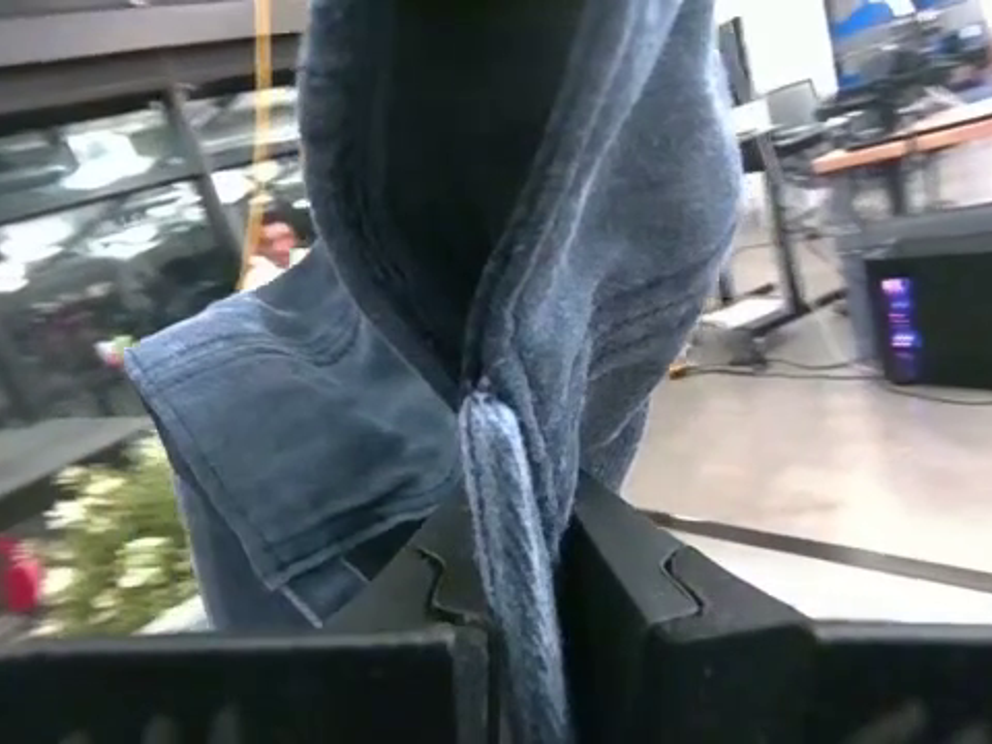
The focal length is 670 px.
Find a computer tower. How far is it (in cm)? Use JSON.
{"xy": [957, 288], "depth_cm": 221.2}
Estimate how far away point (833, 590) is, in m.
1.627
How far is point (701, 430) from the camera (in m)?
2.687
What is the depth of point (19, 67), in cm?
312.3
